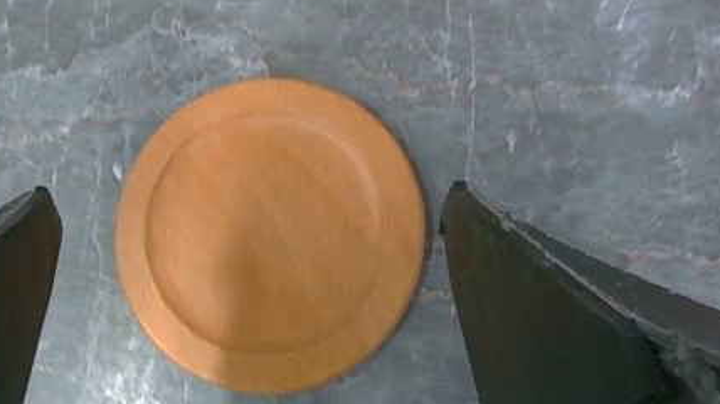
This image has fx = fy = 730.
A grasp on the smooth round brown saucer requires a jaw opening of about 8.9 centimeters.
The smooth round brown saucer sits 20.8 centimeters from the camera.
